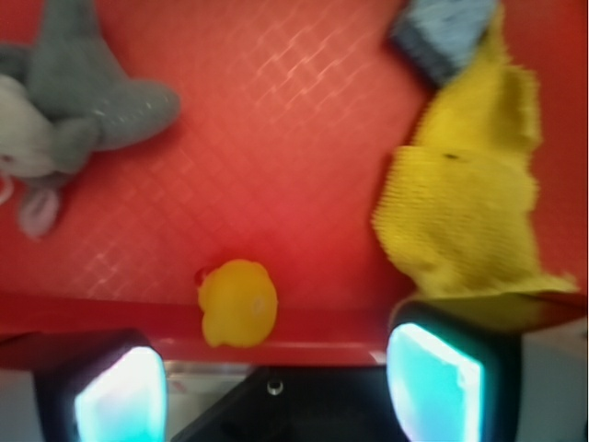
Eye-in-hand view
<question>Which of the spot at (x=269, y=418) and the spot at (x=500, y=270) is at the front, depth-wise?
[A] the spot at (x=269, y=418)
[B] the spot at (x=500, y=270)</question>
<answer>B</answer>
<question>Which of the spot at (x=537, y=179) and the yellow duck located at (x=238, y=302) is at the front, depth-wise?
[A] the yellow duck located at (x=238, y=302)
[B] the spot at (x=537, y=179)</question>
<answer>A</answer>
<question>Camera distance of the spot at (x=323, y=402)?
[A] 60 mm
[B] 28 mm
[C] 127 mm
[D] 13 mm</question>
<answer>C</answer>
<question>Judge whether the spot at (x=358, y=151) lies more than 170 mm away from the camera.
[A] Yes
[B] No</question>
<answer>B</answer>
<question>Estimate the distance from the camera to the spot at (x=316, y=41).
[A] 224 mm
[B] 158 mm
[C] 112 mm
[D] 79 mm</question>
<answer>C</answer>
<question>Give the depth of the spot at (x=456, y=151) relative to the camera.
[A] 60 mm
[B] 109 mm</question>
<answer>B</answer>
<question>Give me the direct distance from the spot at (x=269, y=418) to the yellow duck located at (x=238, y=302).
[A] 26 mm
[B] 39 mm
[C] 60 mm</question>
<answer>C</answer>
